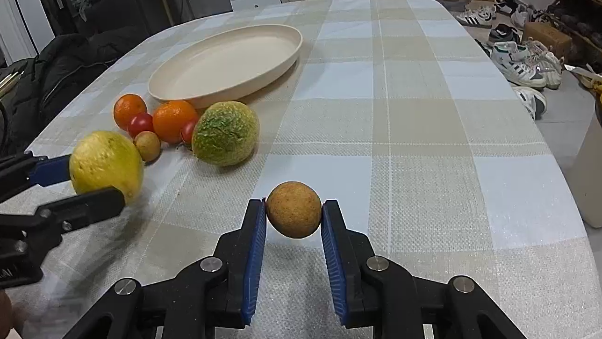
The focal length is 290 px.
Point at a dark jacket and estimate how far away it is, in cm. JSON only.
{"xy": [67, 66], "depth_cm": 73.9}
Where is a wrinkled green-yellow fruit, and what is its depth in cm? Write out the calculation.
Pixel: (225, 136)
Edge pixels: (211, 163), (241, 103)
Size in the image = sqrt((241 - 211)^2 + (163 - 103)^2) = 67 px
Real size: about 4.9 cm
Depth = focal length * real size / size in the image = 290 * 4.9 / 67 = 21.2 cm
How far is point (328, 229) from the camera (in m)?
0.103
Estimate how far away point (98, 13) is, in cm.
222.6
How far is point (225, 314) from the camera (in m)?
0.064
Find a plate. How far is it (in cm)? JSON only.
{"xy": [230, 64], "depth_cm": 37.0}
